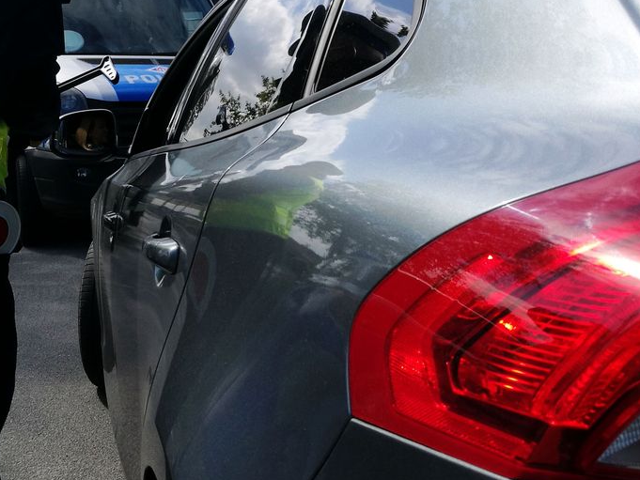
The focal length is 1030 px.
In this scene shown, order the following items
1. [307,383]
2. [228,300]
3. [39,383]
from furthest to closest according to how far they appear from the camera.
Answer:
[39,383], [228,300], [307,383]

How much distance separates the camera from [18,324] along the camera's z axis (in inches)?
219

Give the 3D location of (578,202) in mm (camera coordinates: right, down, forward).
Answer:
(249, -37, 1016)

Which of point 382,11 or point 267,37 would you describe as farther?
point 267,37

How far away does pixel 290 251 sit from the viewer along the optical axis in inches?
52.7

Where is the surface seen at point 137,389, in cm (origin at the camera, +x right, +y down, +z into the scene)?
(-38, 31, 213)

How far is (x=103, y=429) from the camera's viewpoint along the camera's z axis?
13.3ft

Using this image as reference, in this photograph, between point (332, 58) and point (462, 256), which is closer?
point (462, 256)

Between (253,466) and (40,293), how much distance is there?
5327 mm

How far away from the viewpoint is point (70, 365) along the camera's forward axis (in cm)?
487

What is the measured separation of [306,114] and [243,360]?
48 cm

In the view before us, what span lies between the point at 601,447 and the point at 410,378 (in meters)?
0.20

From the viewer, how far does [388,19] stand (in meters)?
1.65

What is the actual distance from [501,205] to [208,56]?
173 centimetres

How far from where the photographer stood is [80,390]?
4518 mm

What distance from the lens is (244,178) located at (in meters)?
1.64

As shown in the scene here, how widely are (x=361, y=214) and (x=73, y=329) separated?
453 centimetres

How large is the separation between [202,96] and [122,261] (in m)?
0.46

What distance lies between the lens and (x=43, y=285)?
656 centimetres

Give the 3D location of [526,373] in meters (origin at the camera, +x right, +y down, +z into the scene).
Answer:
(0.19, 0.12, 0.98)

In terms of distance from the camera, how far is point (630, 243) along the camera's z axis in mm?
956

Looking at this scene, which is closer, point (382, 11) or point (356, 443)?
point (356, 443)

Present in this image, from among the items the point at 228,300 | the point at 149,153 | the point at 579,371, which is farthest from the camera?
the point at 149,153
